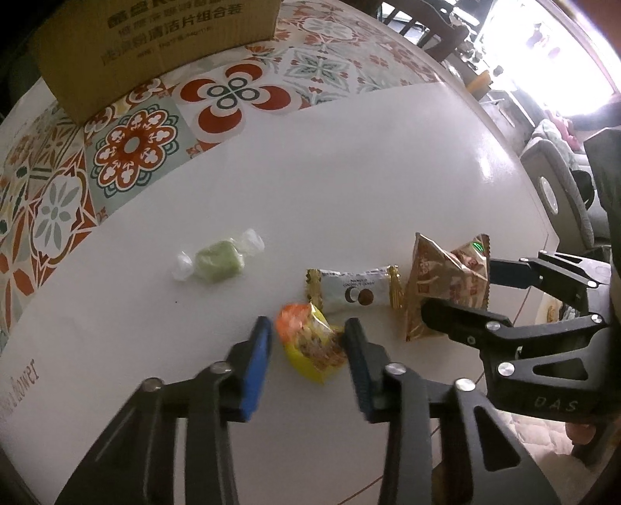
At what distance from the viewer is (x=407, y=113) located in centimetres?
17.9

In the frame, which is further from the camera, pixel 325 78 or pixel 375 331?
pixel 325 78

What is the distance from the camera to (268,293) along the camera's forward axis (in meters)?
0.127

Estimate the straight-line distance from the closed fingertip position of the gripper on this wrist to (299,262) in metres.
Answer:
0.036

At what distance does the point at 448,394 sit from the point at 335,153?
0.153 metres

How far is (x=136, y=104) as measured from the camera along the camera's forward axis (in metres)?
0.132

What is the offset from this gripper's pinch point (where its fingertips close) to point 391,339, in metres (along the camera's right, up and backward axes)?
(0.051, -0.011, -0.003)

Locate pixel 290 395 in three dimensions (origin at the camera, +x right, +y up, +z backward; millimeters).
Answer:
(-9, -73, -118)

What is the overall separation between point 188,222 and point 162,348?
74 mm

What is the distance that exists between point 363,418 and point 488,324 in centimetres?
9.2

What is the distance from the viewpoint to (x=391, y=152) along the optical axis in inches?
6.40

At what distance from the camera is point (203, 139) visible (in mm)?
137

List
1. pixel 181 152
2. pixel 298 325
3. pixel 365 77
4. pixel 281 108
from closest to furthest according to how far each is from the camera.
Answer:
1. pixel 298 325
2. pixel 181 152
3. pixel 281 108
4. pixel 365 77

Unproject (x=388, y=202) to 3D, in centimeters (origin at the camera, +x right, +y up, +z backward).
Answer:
(5.5, 4.2, -15.2)

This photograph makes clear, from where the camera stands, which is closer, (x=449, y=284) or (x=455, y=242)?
(x=449, y=284)

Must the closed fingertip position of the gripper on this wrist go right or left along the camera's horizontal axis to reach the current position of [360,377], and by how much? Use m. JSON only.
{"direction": "right", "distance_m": 0.020}

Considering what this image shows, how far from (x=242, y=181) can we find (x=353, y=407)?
15.2 centimetres

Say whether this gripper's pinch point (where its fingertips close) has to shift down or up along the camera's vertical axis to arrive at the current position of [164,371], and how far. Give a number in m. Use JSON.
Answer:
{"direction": "down", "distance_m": 0.026}

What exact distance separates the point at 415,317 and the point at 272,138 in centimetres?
14.5

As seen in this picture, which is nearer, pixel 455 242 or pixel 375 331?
pixel 375 331

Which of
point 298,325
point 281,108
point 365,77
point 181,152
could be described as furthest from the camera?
point 365,77

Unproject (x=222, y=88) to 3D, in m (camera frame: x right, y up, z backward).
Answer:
(-0.070, 0.144, -0.148)

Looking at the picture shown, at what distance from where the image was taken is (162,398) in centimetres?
6.0

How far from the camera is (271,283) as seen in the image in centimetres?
12.8

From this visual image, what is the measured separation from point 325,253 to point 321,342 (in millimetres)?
52

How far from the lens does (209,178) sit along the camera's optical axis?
0.434 ft

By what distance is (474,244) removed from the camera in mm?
124
